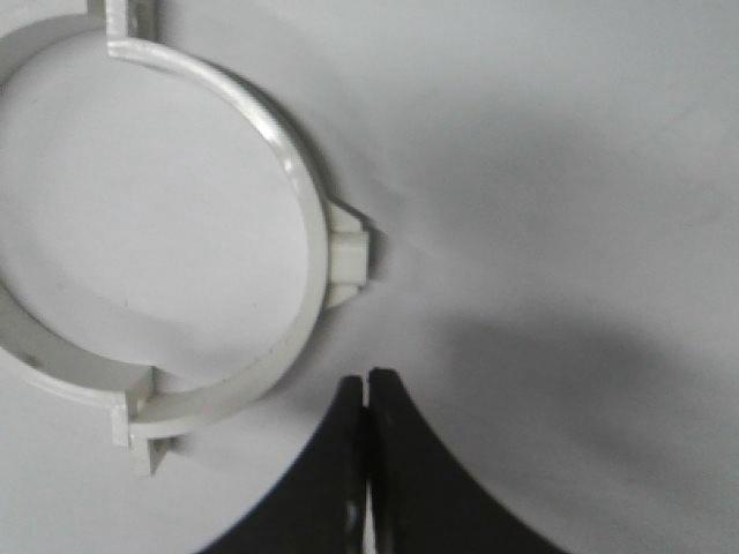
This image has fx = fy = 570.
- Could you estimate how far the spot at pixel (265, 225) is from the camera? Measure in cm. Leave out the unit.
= 18.2
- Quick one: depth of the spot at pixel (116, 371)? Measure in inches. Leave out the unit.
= 7.5
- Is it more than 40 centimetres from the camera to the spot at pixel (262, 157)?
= no
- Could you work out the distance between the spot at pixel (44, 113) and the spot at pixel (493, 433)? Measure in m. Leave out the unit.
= 0.176
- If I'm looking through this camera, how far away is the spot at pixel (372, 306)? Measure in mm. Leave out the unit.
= 187
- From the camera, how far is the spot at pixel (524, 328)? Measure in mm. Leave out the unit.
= 187
